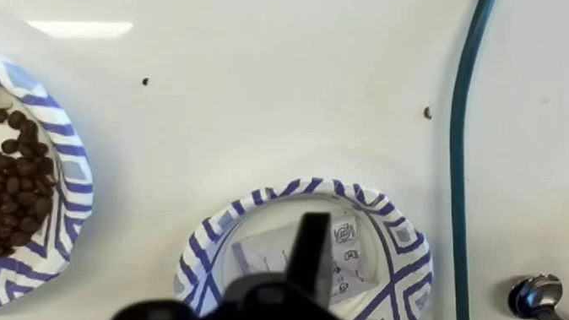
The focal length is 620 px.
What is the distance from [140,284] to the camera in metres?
0.395

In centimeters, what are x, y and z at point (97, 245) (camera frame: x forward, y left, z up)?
(38.4, 10.8, -5.0)

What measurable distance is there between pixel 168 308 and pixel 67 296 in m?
0.310

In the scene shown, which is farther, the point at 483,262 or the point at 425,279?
the point at 483,262

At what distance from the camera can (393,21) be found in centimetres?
34.1

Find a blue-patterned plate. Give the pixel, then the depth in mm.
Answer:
(408, 235), 354 mm

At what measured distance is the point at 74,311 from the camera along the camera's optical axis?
1.313ft

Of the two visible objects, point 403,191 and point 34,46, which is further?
point 403,191

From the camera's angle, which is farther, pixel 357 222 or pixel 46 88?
pixel 357 222

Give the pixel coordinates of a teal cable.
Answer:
[458,177]

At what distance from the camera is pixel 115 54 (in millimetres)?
343

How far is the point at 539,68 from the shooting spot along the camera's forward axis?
1.167ft

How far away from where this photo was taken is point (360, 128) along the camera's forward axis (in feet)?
1.194

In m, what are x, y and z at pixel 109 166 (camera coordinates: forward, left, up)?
(0.366, 0.096, -0.004)

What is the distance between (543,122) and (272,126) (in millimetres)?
167

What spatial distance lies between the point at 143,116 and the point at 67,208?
62 mm

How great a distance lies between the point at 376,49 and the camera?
1.138 feet

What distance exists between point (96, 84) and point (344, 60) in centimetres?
13.2

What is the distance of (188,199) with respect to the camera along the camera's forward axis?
0.376 meters
